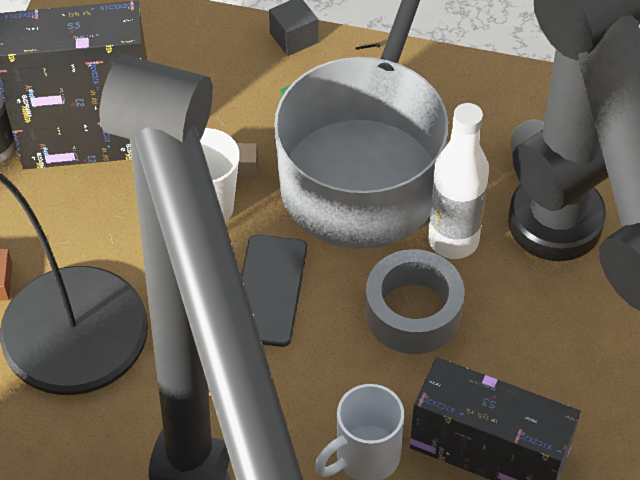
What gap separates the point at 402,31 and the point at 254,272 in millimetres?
341

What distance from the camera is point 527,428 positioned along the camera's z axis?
1568 mm

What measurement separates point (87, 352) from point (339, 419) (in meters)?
0.314

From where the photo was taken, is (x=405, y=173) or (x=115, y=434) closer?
(x=115, y=434)

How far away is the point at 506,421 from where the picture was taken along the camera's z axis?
1572 millimetres

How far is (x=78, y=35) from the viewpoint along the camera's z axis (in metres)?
1.727

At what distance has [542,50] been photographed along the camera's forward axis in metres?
3.097

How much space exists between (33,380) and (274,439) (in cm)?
66.7

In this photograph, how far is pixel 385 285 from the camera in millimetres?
1753

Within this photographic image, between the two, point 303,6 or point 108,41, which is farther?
point 303,6

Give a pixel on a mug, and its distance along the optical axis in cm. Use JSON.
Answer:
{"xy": [370, 423], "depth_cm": 167.3}

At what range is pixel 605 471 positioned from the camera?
5.411 ft

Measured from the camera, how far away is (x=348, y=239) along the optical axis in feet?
5.903

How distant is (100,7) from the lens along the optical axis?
175.1 centimetres

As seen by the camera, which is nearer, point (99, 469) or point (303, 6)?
point (99, 469)

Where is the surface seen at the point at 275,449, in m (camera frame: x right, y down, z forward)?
(-0.032, 0.148, 1.093)

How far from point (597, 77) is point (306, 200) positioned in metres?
0.412

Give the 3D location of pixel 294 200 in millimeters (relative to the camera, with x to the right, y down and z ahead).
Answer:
(-30, -46, 1798)

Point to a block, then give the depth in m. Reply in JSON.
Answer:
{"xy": [293, 26], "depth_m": 1.951}
